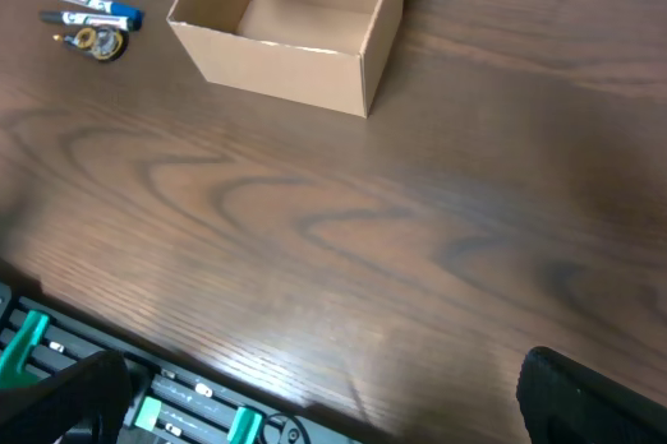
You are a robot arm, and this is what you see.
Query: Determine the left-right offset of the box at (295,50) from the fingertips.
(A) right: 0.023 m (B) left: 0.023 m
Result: (B)
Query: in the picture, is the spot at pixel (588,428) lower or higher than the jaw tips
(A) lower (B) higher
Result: (A)
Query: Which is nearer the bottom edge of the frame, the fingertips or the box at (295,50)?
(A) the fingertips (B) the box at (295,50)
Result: (A)
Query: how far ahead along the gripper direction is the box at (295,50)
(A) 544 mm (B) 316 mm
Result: (B)
